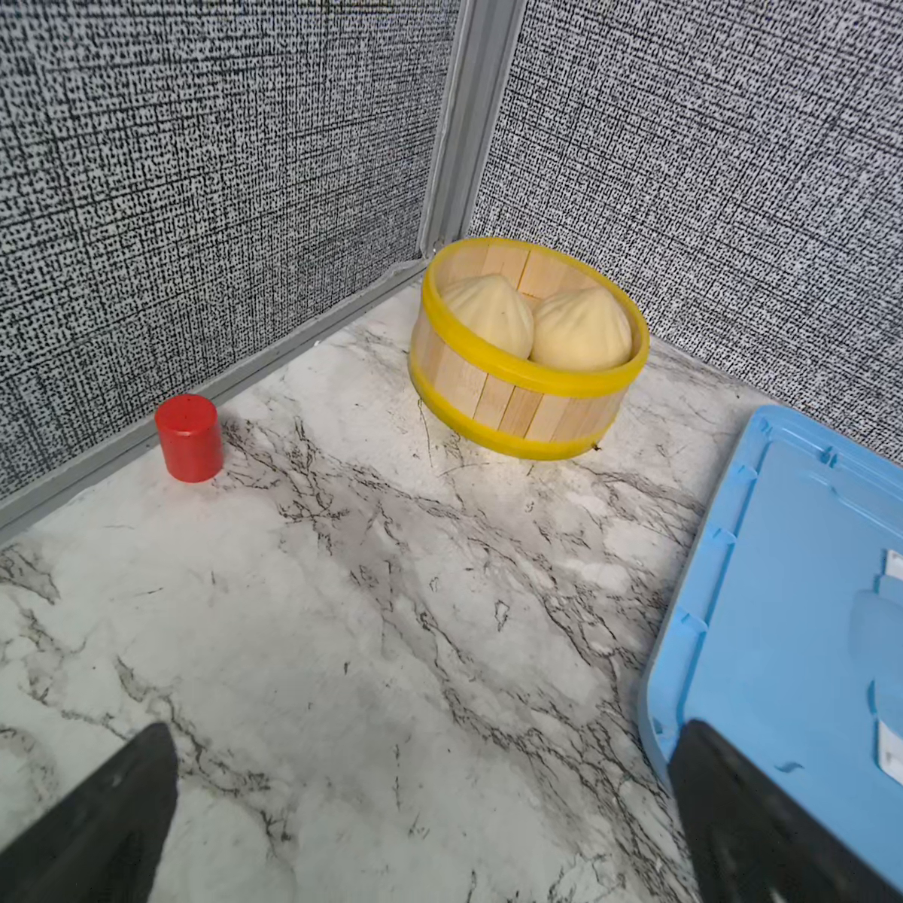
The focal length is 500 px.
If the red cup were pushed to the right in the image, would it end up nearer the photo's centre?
yes
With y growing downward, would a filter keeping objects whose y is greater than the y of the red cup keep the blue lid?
yes
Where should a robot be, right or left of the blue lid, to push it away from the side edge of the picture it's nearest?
right
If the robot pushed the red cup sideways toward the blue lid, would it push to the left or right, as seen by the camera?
right
